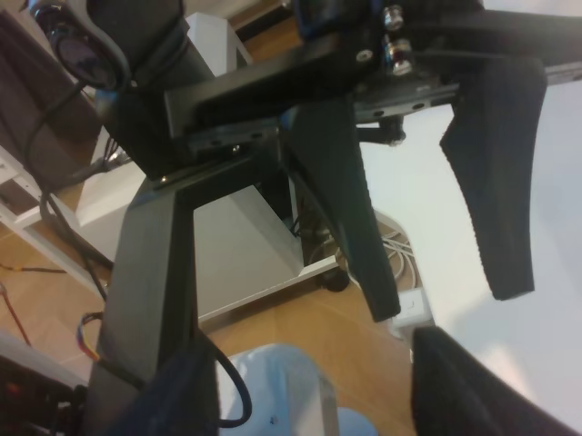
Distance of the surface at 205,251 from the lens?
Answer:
122 centimetres
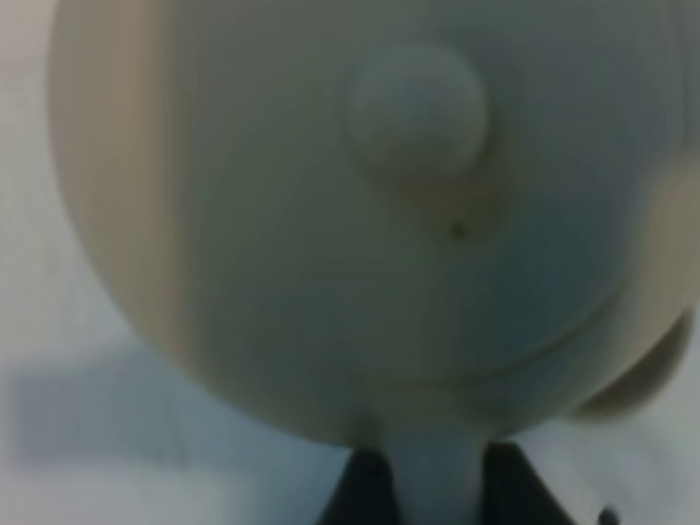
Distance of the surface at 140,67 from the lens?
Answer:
15 centimetres
